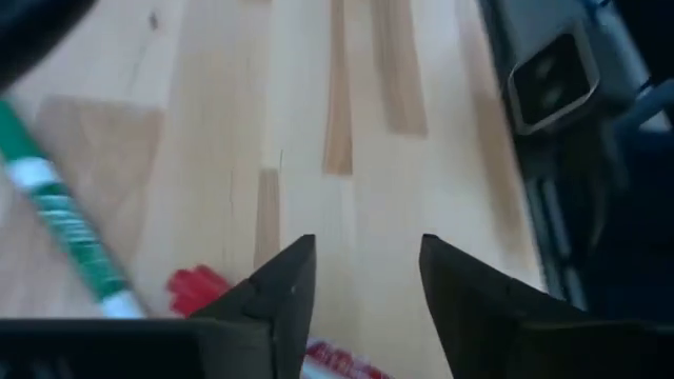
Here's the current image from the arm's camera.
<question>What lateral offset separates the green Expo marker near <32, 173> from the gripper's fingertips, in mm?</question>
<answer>Maybe 126 mm to the left.</answer>
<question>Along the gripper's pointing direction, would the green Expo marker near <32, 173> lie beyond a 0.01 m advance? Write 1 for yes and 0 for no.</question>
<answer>1</answer>
